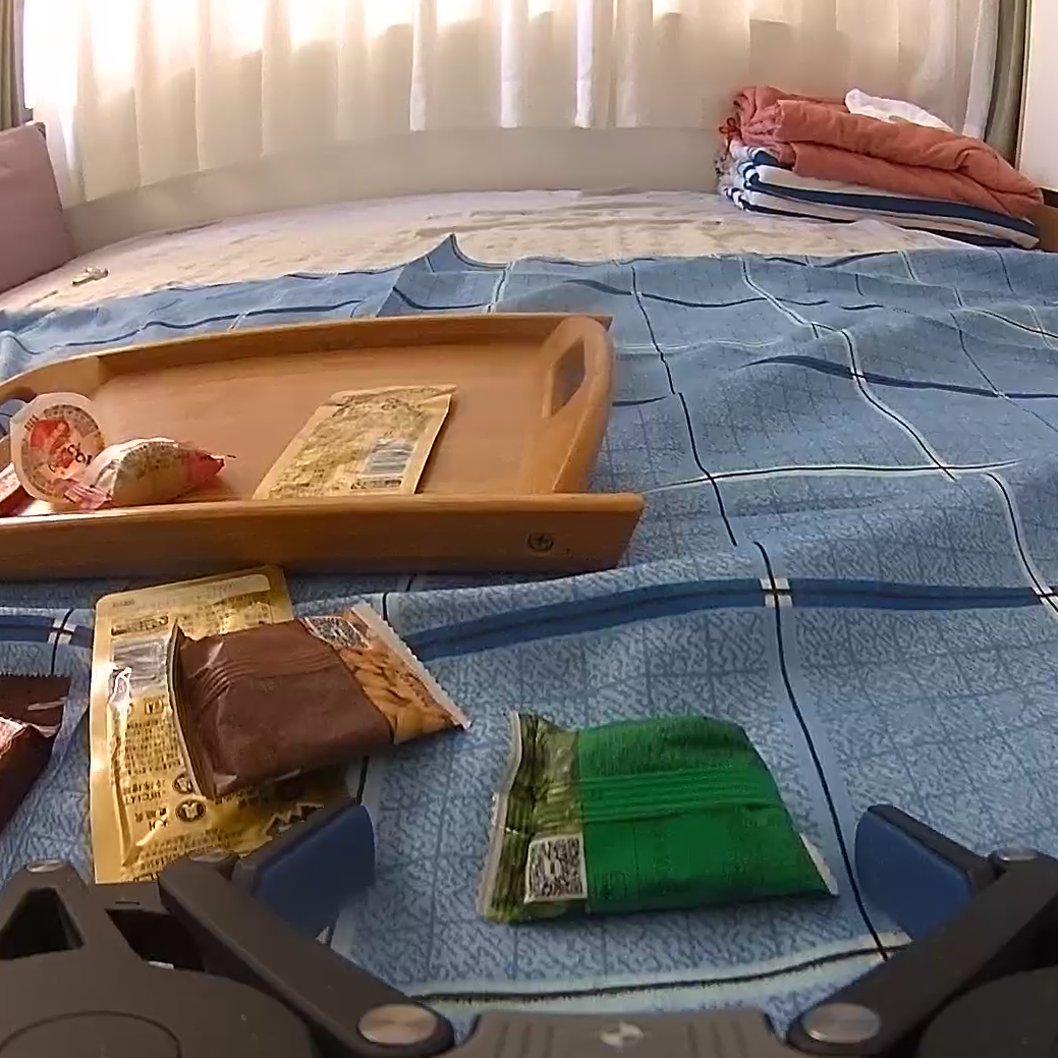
The green packet near x=641, y=813 is not as close as the brown almond packet near x=273, y=703 to which side edge of the photo, right or left?
Left

Which way should a wrist camera swing, left or right, to re-center its view from the yellow packet near x=149, y=813 to the green packet near x=641, y=813?
Right

